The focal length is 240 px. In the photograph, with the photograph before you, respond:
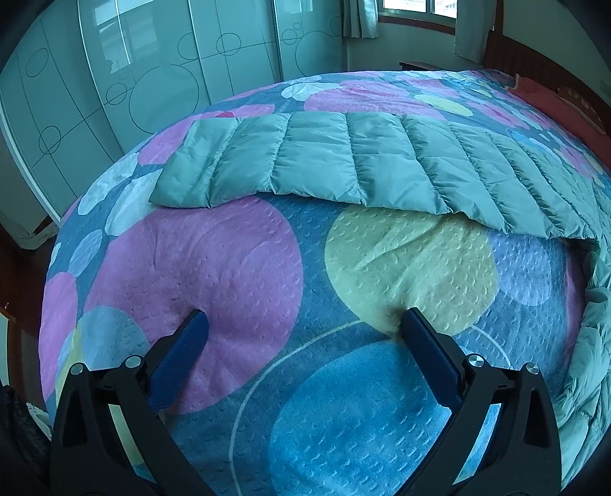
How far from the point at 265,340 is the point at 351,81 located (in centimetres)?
40.9

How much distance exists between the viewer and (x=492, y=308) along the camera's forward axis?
95 mm

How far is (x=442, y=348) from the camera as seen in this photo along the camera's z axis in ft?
0.234

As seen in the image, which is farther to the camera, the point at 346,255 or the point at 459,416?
the point at 346,255

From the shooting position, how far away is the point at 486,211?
0.113 m

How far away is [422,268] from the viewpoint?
0.112m

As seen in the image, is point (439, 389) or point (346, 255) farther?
point (346, 255)

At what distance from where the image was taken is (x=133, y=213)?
0.516ft

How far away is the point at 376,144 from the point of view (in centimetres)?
16.0

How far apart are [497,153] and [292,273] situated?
0.219 m

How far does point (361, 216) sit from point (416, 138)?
3.87 inches

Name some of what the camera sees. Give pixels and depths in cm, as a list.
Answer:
- bed (229, 267): 12.0 cm

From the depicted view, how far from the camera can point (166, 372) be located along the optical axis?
6.7 cm

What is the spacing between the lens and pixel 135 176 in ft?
0.637

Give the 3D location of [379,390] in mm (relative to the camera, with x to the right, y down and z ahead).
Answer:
(30, 59, 81)

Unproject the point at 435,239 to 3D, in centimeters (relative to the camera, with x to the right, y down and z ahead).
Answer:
(7.4, -0.4, 12.1)

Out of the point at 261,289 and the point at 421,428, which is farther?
the point at 261,289

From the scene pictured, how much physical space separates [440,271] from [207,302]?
12.2 centimetres
